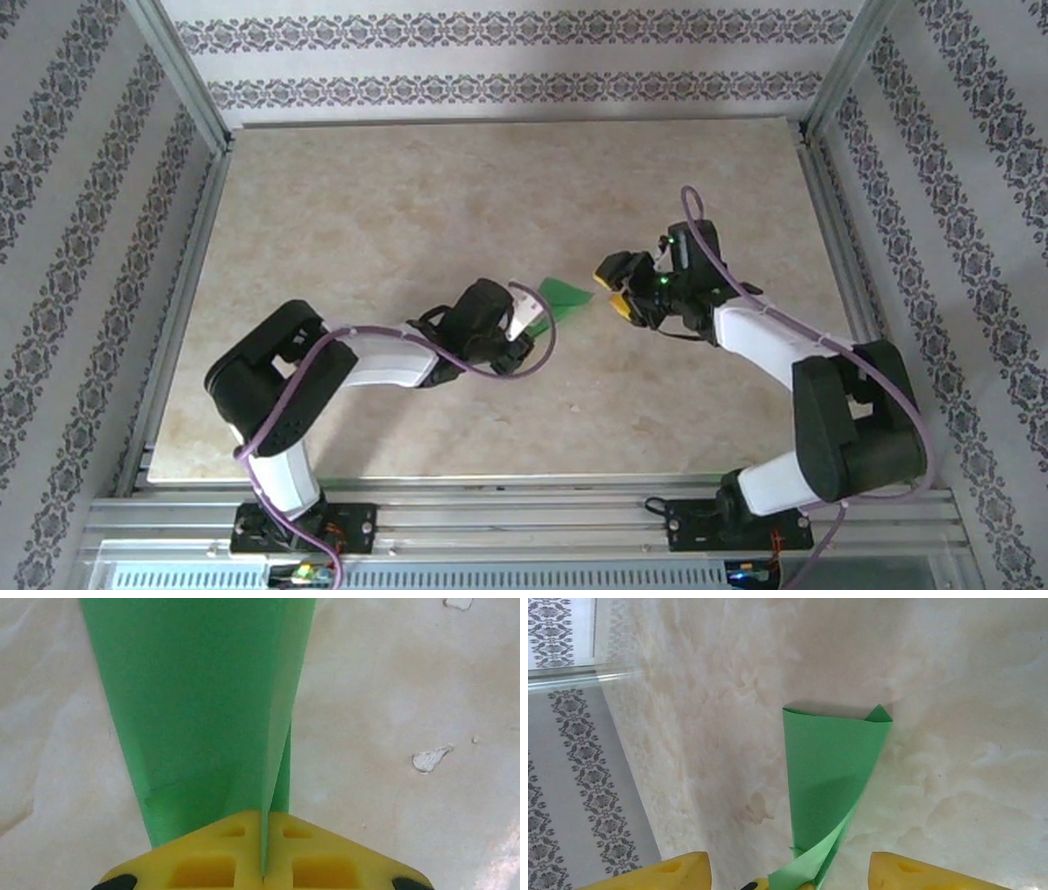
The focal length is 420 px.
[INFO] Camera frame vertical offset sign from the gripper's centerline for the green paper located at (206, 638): Up
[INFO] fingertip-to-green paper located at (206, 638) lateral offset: Left: 1.7 cm
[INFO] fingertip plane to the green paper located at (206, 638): 4.3 cm
